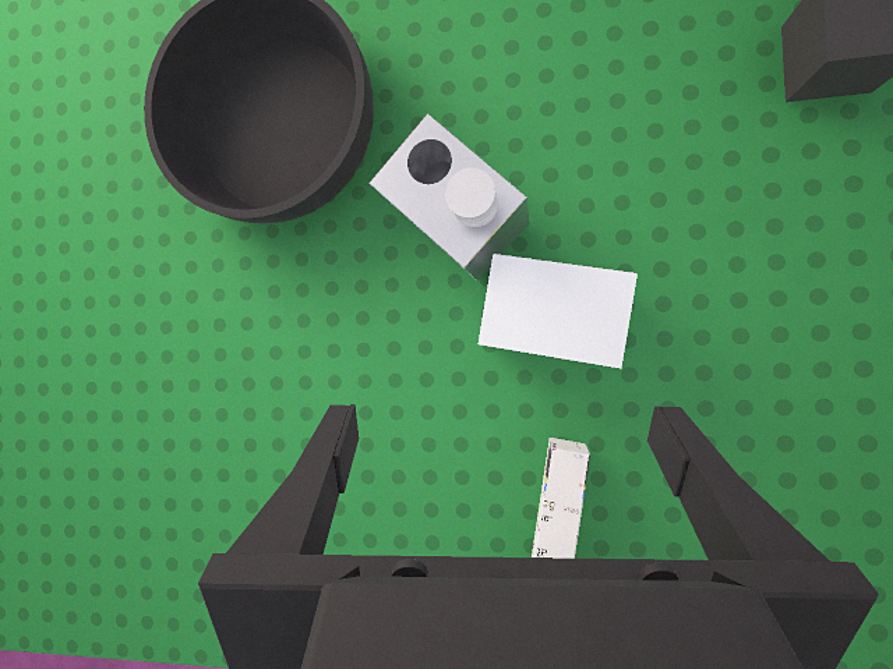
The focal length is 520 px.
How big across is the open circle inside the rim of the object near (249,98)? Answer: 4.8 inches.
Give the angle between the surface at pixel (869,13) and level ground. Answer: 0 deg.
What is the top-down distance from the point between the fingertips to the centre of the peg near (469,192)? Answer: 3.4 inches.
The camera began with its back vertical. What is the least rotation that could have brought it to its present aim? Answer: 80 deg.
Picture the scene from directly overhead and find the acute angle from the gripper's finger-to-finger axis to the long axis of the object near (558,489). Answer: 82 deg.
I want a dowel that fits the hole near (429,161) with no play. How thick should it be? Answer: 0.9 inches.
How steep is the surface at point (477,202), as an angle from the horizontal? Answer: 0 deg.
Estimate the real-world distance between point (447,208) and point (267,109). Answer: 6.1 inches.
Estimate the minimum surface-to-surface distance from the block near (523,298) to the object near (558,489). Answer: 1.8 inches.
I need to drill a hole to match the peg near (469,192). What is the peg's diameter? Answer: 0.9 inches.
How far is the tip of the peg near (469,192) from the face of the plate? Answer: 0.7 inches.
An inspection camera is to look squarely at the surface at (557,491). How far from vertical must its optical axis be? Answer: 0 deg.
